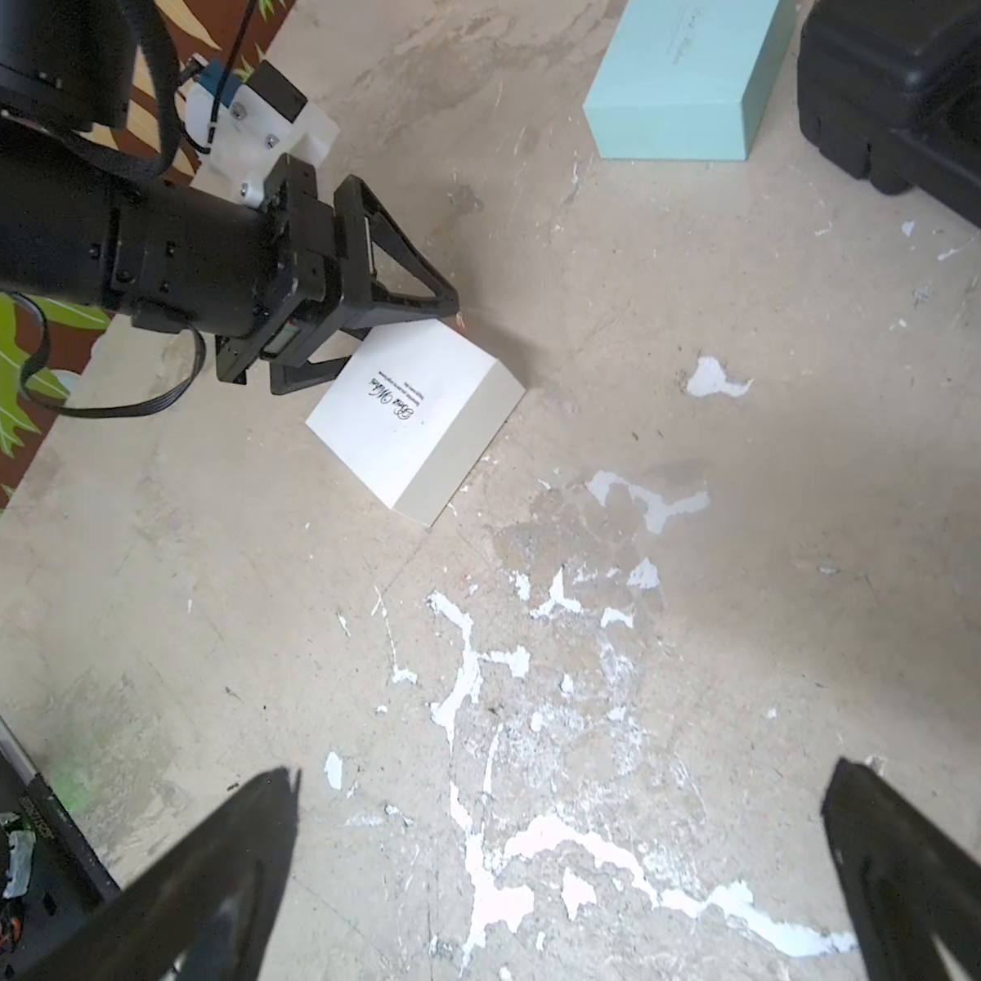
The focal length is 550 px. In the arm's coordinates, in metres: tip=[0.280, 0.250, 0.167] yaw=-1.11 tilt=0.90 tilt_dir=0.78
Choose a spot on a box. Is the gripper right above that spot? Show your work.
Box: pixel (687, 73)
Where the gripper would land: (698, 758)
Error right in the image ≈ 0.028 m
Error up in the image ≈ 0.313 m
Image right, in the arm's axes = (cos(yaw), sin(yaw)) = (cos(-1.11), sin(-1.11)) = (0.445, -0.896)
Image up, in the arm's axes = (-sin(yaw), cos(yaw)) = (0.896, 0.445)
Move = error right × image right + error up × image up = 0.028 × (0.445, -0.896) + 0.313 × (0.896, 0.445) = (0.293, 0.114) m
New position = tip + move = (0.280, 0.250) + (0.293, 0.114) = (0.573, 0.364) m
Distance to move = √(0.293² + 0.114²) = 0.314 m
Lined up (within 0.02 m)? 0.314 ≥ 0.02, so no
